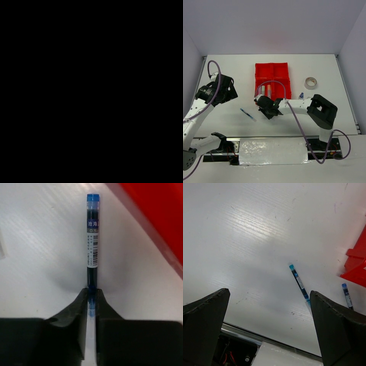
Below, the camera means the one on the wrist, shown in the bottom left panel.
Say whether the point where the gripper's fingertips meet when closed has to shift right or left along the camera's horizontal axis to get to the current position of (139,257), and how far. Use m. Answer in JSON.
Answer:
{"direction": "right", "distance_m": 0.043}

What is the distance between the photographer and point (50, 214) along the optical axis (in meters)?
0.122

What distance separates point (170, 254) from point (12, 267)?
0.146 meters

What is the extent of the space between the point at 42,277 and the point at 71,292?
0.104ft

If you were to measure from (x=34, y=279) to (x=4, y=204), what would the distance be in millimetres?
67

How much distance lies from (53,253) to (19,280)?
0.145 ft

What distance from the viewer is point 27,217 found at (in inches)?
4.85

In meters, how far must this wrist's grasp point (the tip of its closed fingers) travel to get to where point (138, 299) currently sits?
0.049

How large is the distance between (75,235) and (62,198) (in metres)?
0.029

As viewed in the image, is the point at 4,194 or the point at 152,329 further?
the point at 4,194

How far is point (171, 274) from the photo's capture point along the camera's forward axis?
14.2 cm

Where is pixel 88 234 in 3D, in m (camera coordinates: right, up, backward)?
(-0.003, 0.033, -0.122)

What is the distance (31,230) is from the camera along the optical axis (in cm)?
12.7

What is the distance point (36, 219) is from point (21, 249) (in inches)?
1.19

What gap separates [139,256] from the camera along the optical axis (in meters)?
0.135

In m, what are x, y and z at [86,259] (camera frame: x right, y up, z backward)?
(-0.004, 0.014, -0.137)

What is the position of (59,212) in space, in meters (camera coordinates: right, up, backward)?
(-0.025, 0.050, -0.121)

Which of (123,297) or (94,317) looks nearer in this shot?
(94,317)

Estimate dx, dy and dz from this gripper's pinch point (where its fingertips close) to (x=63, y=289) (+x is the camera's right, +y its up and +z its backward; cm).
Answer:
(-2.8, 0.3, -0.1)

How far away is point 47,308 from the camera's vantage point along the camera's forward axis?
0.525 feet

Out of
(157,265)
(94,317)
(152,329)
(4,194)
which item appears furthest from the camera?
(157,265)

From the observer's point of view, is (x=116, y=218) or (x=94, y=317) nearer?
(x=94, y=317)

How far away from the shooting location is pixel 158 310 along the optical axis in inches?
6.29

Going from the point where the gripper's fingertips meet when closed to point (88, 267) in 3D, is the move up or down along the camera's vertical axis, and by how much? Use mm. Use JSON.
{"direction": "up", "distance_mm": 24}

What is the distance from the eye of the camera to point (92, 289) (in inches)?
5.58

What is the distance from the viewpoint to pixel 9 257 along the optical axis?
0.451 ft

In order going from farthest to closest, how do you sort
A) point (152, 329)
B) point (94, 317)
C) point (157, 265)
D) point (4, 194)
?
1. point (157, 265)
2. point (4, 194)
3. point (94, 317)
4. point (152, 329)
